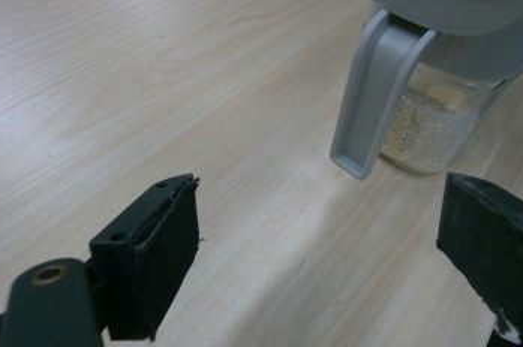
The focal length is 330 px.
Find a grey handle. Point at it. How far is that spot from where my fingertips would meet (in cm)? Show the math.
Where the fingertips would meet: pixel (321, 189), depth ≈ 11.4 cm
Grey handle: pixel (396, 41), depth ≈ 11.7 cm
Ahead = object depth − fingertip depth = 11.7 − 11.4 = 0.3 cm
Right of the fingertips ≈ 2.7 cm
Down from the fingertips ≈ -5.3 cm
Straight-line distance = √(ahead² + right² + down²) = √(0.3² + 2.7² + (-5.3)²) = 6.0 cm
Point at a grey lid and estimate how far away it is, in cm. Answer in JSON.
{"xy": [456, 11], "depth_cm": 10.2}
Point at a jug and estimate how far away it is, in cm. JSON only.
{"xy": [465, 68], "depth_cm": 13.0}
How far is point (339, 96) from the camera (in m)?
0.23
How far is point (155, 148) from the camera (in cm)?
19.5
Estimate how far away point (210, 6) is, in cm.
30.1
